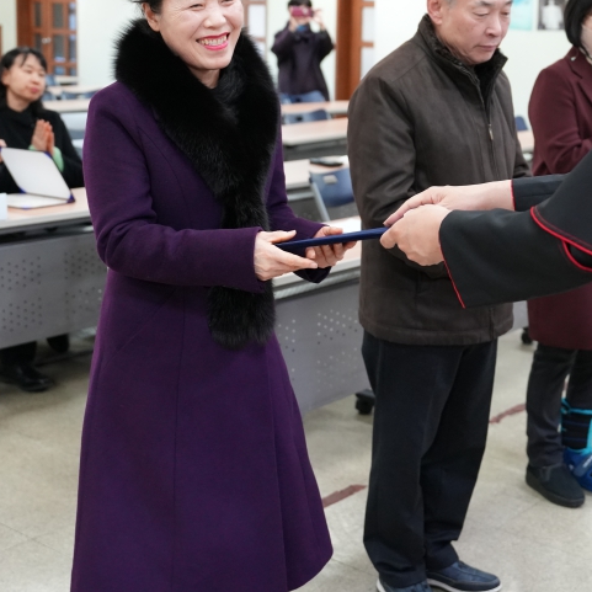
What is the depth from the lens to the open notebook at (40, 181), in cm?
421.1
